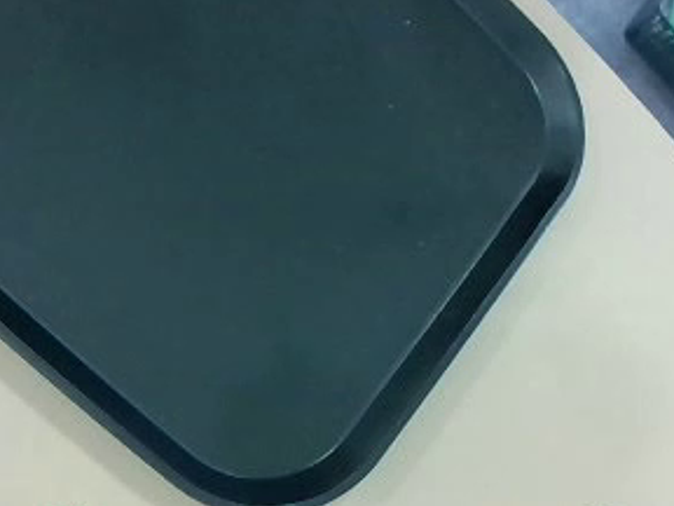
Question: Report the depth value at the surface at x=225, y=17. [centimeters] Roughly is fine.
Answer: around 36 centimeters

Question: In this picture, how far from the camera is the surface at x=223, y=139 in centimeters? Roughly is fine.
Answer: around 35 centimeters

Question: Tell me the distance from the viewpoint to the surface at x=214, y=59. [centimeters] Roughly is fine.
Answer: around 35 centimeters

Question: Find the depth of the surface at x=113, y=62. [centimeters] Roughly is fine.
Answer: around 34 centimeters

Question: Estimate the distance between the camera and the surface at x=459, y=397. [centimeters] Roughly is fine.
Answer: around 37 centimeters

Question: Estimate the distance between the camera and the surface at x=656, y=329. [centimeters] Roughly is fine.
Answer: around 42 centimeters

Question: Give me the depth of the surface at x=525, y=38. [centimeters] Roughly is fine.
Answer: around 40 centimeters

